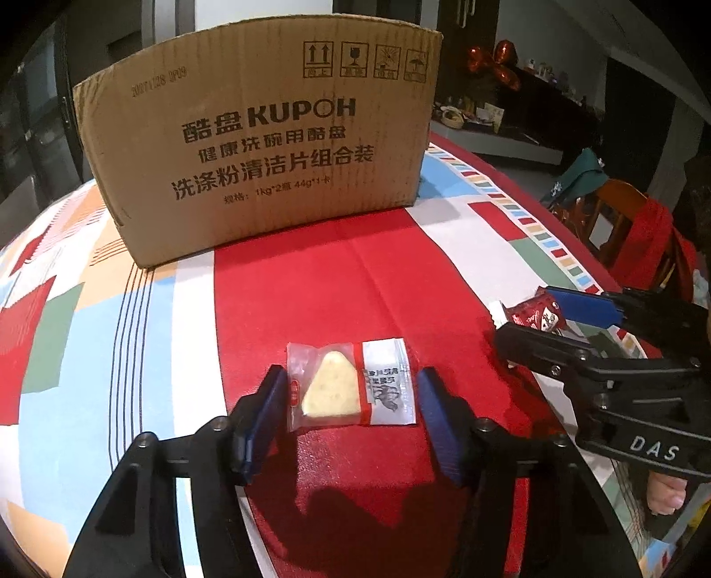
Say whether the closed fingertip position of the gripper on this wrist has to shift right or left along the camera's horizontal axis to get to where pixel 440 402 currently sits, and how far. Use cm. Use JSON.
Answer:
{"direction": "right", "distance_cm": 3.2}

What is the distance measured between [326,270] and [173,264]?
0.387 ft

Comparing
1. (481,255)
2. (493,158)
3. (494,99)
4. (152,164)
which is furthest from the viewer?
(493,158)

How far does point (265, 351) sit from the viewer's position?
13.5 cm

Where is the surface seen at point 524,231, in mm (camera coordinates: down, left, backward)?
(-68, -167, -221)

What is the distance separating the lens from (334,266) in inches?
6.90

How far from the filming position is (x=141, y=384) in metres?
0.115

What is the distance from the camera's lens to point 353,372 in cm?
12.1

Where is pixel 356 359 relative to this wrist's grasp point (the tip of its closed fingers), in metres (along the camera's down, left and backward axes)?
(-0.008, -0.002, 0.004)

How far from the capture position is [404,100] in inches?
5.61

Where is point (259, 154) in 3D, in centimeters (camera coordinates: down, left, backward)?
(-9.0, 5.6, -14.1)

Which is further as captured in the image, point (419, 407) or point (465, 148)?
point (465, 148)

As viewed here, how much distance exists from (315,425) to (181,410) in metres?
0.069

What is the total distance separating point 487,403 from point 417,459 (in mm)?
47

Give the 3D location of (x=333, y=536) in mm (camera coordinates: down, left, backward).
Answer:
(95, 8, -81)

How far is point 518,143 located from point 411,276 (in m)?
2.853

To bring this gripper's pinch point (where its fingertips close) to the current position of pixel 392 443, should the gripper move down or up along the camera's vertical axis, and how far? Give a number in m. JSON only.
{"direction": "down", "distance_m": 0.028}

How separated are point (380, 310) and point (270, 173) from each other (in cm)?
11.0

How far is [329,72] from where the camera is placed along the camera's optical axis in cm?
11.4

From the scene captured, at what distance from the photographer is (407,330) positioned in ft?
0.483

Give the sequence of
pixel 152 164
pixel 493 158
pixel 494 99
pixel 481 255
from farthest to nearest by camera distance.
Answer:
pixel 493 158, pixel 494 99, pixel 481 255, pixel 152 164

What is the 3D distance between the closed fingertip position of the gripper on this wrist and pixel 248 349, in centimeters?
5.6

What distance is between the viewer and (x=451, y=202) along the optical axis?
0.240 metres

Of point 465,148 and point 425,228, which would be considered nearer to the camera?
point 425,228

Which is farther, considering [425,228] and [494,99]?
[494,99]

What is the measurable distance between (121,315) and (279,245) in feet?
0.427

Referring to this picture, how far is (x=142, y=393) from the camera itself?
4.39 inches
